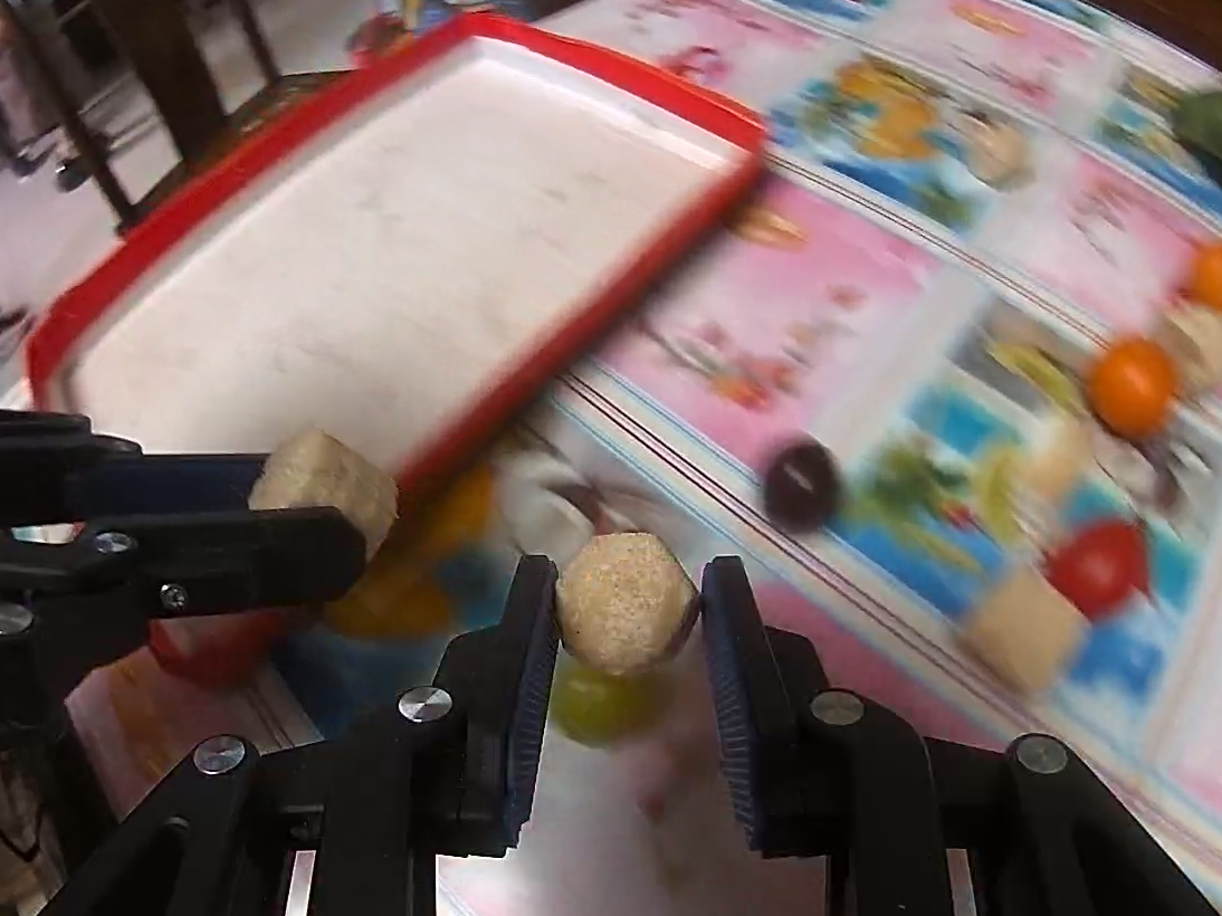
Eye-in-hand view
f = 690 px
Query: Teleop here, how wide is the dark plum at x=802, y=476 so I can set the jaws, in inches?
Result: 0.9 inches
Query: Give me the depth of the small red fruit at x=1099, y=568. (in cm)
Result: 14.8 centimetres
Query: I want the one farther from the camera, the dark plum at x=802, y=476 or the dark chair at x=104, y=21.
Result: the dark chair
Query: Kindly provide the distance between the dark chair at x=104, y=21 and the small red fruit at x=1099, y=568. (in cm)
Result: 113.3 centimetres
